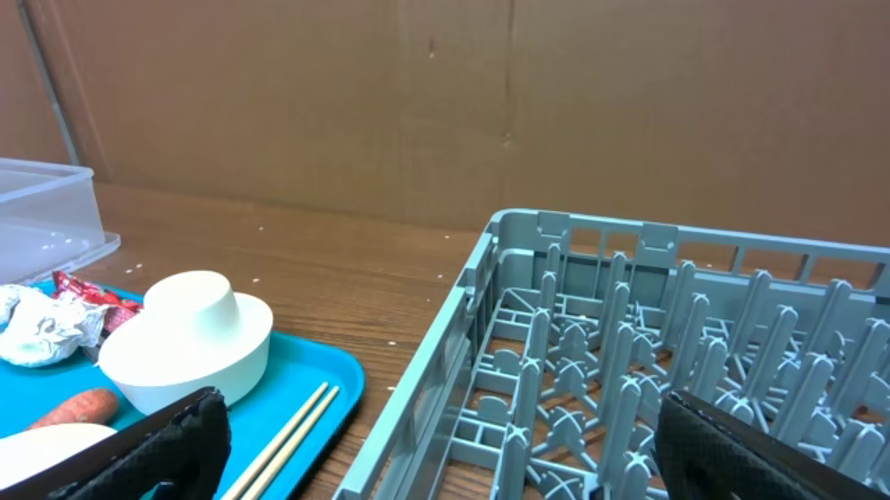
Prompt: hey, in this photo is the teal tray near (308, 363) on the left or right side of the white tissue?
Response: Right

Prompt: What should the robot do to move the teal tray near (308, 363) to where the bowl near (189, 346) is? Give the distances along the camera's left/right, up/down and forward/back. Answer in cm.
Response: 6.4 cm to the left, 2.9 cm up, 6.8 cm back

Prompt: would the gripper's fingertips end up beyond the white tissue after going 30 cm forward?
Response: Yes

